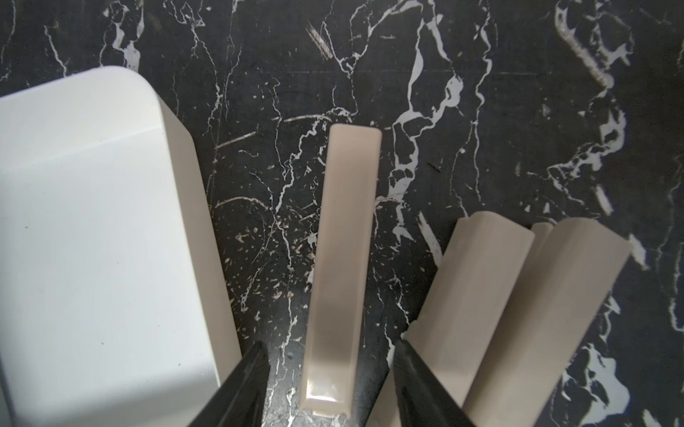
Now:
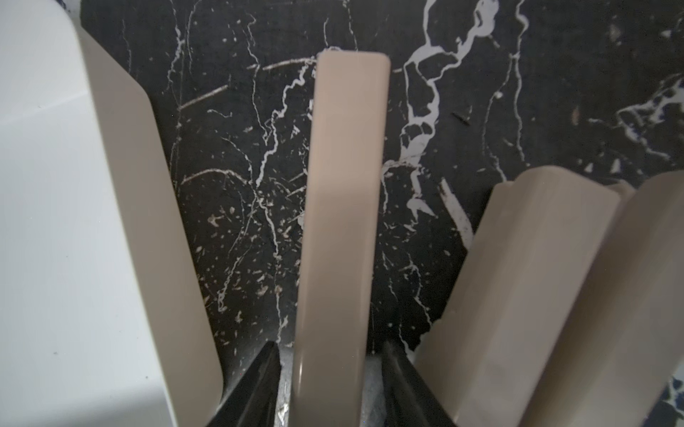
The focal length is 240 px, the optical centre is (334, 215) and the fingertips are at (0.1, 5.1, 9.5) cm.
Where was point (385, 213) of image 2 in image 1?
[376, 236]
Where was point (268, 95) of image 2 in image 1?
[287, 141]
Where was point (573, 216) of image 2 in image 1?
[504, 247]
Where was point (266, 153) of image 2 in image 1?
[284, 186]
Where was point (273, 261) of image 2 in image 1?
[287, 271]
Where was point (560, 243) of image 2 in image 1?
[495, 266]
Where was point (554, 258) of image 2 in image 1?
[491, 276]
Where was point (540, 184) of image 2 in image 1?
[481, 225]
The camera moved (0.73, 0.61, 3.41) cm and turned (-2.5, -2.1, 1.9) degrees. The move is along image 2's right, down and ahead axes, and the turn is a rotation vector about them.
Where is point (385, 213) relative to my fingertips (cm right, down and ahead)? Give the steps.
Same point in image 1: (376, 236)
Lens distortion: small, but non-square pixels can throw off triangulation
Depth ≈ 11.8 cm
Right of the camera = (x − centre x) × depth ÷ focal length = (385 − 334) × 11.8 ÷ 240 = 2.5 cm
Down from the camera = (y − centre y) × depth ÷ focal length = (213 − 215) × 11.8 ÷ 240 = -0.1 cm
Offset = (right, down, depth) − fingertips = (2.5, -0.1, 11.8) − (0.1, 5.1, 9.5) = (2.4, -5.2, 2.3) cm
Between the fingers? no
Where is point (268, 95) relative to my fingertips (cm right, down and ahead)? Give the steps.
Same point in image 1: (287, 141)
Lens distortion: small
Without the rotation = (287, 141) rotated by (2.5, 2.1, -1.9) degrees = (293, 131)
Shift in y = 131 − 95 = 36 px
Pixels from centre = 131 − 215 = -84 px
Depth = (focal length × move down − pixels from centre × move ahead) ÷ shift = (240 × 0.61 − (-84) × 3.41) ÷ 36 = (146.4 − (-286.44)) ÷ 36 = 432.84 ÷ 36 = 12.0 cm
Right of the camera ≈ -3.3 cm
Down from the camera ≈ -5.6 cm
Offset = (right, down, depth) − fingertips = (-3.3, -5.6, 12.0) − (0.1, 5.1, 9.5) = (-3.4, -10.7, 2.5) cm
Between the fingers? no
